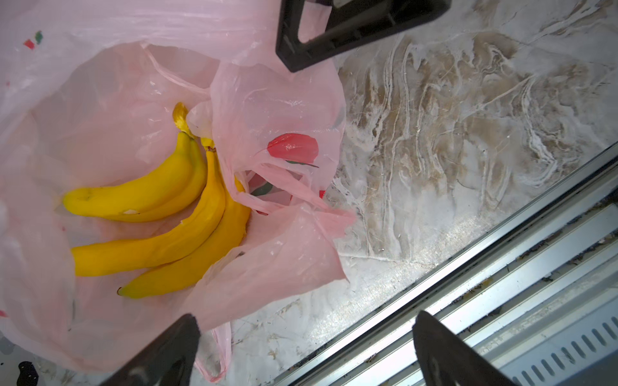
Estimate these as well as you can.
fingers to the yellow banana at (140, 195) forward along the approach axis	142 mm.
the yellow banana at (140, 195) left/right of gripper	Left.
